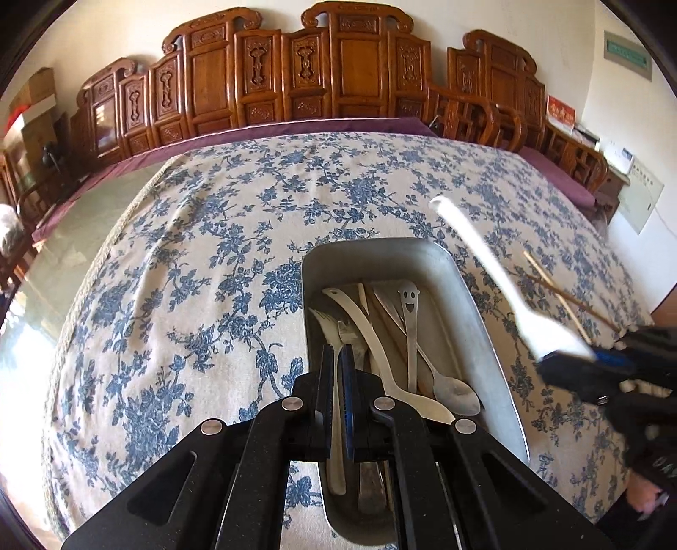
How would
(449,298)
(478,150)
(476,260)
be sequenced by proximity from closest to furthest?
1. (449,298)
2. (476,260)
3. (478,150)

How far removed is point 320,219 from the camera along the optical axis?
0.315 metres

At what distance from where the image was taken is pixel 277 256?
0.273m

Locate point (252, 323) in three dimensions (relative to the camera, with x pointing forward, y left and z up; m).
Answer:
(0.222, 0.076, -0.031)

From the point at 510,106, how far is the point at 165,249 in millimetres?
1672

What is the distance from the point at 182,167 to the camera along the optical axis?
450 millimetres

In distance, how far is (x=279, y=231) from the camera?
0.300m

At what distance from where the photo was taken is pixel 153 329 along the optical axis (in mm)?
211

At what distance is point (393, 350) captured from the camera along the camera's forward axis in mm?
205

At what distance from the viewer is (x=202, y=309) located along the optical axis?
22.8 cm

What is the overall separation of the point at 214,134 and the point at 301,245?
1061 millimetres

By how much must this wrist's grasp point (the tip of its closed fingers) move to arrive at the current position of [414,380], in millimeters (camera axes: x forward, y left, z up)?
(55, -59, -37)

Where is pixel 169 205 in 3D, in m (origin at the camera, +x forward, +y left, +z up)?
(0.353, 0.283, 0.137)

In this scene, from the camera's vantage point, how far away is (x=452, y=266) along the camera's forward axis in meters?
0.198

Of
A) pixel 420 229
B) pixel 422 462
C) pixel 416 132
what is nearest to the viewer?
pixel 422 462

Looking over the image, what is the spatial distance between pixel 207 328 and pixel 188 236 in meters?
0.154

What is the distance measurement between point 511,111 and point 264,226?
2.996 ft

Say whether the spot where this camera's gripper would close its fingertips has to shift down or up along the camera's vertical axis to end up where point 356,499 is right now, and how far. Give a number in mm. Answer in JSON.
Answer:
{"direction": "down", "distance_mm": 106}

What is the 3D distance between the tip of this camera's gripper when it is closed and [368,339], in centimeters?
6.3

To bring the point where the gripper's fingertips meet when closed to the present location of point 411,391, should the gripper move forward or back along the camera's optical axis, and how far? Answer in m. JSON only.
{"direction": "forward", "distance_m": 0.051}

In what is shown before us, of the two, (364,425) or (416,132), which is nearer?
(364,425)

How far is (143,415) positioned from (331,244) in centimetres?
22.4

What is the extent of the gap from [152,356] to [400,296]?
0.242 meters

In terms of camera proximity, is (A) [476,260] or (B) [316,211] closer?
(A) [476,260]

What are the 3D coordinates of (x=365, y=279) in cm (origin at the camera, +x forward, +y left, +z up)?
(24.0, -2.5, 0.8)

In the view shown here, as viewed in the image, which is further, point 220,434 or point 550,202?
point 550,202

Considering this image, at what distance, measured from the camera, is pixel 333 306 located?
0.722 ft
